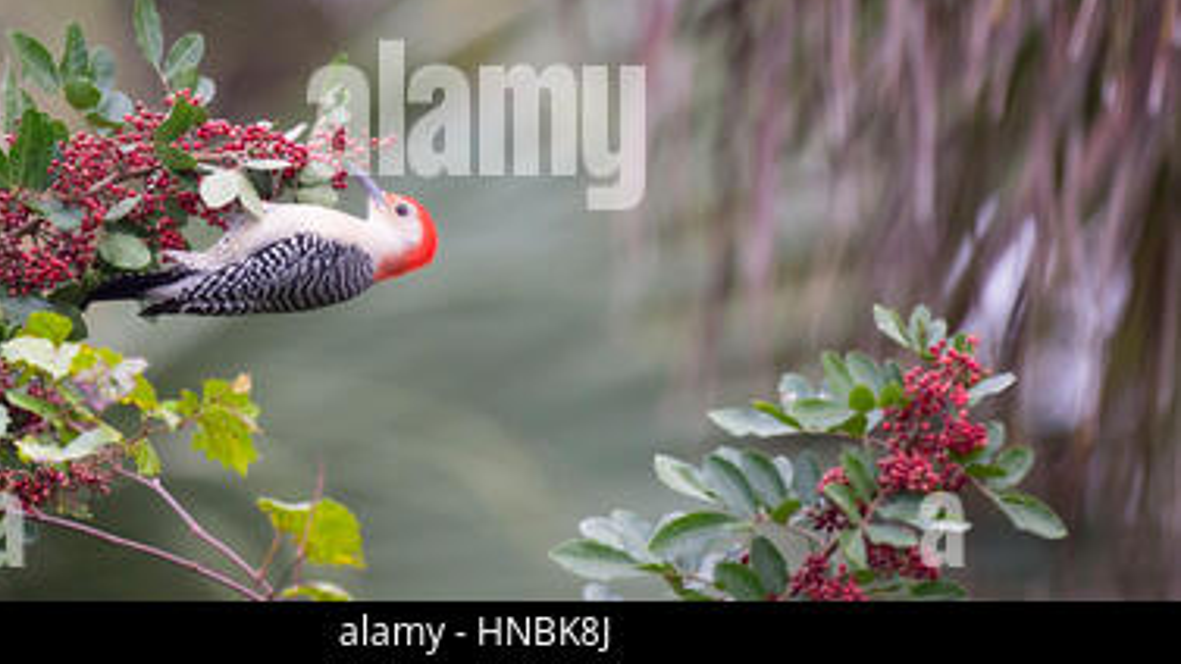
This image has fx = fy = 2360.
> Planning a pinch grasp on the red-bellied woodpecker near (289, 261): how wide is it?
6.7 centimeters
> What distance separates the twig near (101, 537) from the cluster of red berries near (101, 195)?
21.7 centimeters
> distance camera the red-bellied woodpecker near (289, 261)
148.7 centimeters
